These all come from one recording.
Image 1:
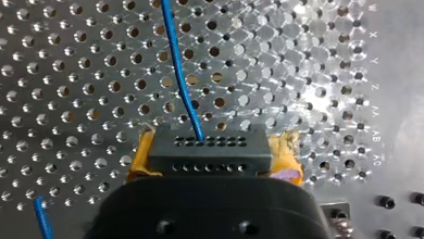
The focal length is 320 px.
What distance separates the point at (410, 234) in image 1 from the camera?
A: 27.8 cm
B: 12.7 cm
A
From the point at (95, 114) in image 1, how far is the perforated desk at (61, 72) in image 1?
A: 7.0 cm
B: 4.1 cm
B
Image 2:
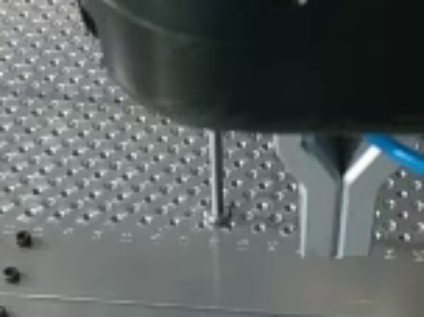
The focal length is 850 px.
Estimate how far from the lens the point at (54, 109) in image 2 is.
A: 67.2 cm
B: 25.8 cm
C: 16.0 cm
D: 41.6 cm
A
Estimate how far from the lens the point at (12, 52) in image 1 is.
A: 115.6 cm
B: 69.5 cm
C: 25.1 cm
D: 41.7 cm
C
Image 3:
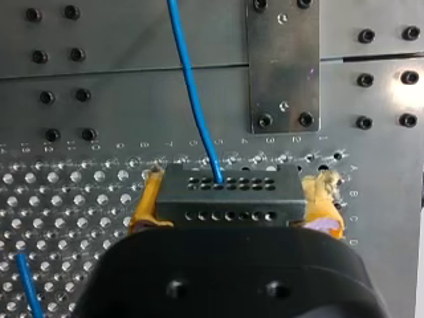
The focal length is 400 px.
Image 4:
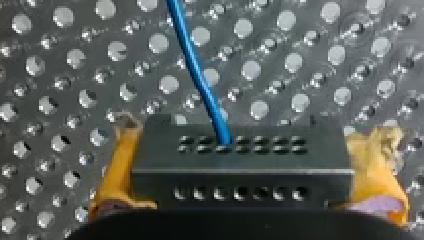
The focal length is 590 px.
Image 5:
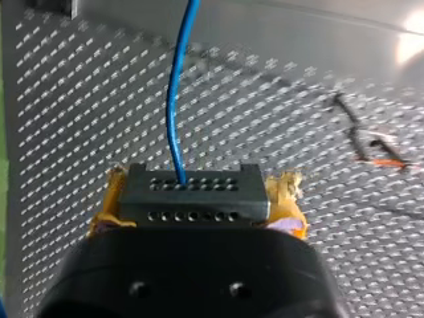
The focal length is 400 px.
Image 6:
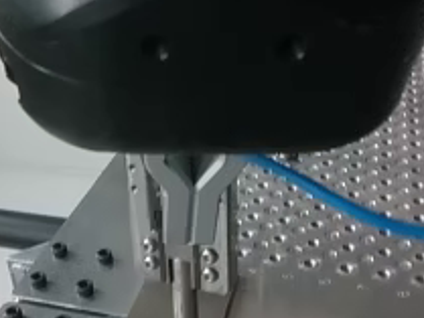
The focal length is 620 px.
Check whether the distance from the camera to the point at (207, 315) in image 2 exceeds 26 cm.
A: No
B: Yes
B
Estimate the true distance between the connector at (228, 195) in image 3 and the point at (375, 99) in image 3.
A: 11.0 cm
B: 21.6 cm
B
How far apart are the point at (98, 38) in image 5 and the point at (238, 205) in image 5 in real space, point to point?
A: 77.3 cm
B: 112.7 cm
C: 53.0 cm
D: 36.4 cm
D
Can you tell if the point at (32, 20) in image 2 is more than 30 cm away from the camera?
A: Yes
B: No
A
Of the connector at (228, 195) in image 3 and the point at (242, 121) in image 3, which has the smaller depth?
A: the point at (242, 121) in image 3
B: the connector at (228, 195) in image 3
B
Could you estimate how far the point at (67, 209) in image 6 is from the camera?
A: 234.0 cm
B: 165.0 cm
B
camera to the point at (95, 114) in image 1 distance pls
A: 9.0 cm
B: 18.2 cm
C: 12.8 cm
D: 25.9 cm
D
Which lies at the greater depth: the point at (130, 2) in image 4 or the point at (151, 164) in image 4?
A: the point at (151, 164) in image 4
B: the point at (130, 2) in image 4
B
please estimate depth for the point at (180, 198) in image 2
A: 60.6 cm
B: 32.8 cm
A
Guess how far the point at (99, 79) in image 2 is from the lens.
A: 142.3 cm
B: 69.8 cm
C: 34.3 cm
B
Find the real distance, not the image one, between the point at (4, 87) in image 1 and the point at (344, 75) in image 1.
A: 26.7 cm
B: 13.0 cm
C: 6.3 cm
A
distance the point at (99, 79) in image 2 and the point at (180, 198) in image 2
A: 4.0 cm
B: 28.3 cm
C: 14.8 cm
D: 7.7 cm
C
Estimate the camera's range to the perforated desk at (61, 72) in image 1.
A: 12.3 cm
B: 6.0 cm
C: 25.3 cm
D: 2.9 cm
C
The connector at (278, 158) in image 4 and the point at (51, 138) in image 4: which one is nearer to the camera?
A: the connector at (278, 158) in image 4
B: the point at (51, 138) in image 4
A
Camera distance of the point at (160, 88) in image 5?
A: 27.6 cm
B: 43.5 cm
B
